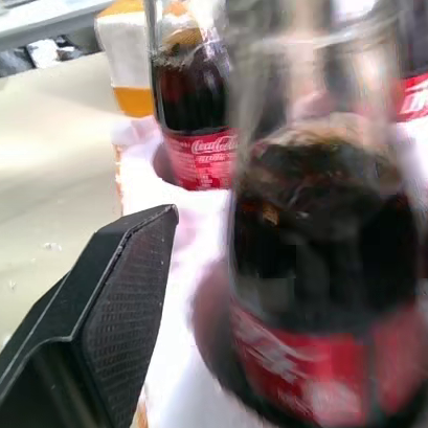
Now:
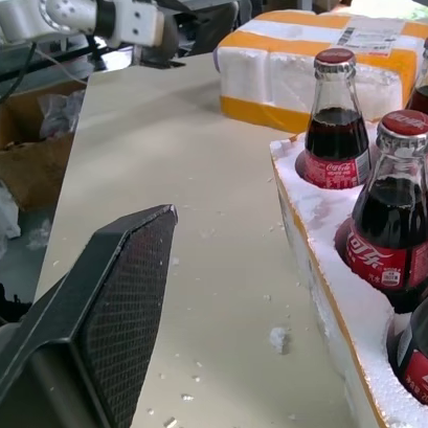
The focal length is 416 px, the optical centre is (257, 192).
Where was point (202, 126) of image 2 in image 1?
[93, 130]
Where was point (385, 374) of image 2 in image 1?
out of view
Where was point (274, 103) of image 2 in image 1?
hidden
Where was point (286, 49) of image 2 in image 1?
hidden
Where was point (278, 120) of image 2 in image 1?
hidden
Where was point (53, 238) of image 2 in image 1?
out of view
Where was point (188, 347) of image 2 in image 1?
out of view
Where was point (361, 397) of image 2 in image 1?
out of view
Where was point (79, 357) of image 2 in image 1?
on the gripper
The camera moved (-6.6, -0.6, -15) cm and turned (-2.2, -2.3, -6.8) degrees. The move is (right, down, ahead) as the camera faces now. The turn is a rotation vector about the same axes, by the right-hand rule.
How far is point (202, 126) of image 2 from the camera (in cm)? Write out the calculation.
Match in image 1: (93, 130)
Lens distortion: small
Without the rotation = (93, 130) rotated by (2.2, 2.3, 6.8) degrees = (120, 97)
Disparity in x = 120 - 202 = -82 px
Pixels from centre = 120 - 257 = -137 px
Depth = (focal length × move right - pixels from centre × move ahead) / disparity = (416 × (-6.6) - (-137) × (-15)) / (-82) = (-2745.6 - 2055) / (-82) = -4800.6 / (-82) = 58.5 cm
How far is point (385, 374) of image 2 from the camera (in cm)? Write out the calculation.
Match in image 1: out of view, so can't triangulate
Estimated depth ≈ 19.2 cm
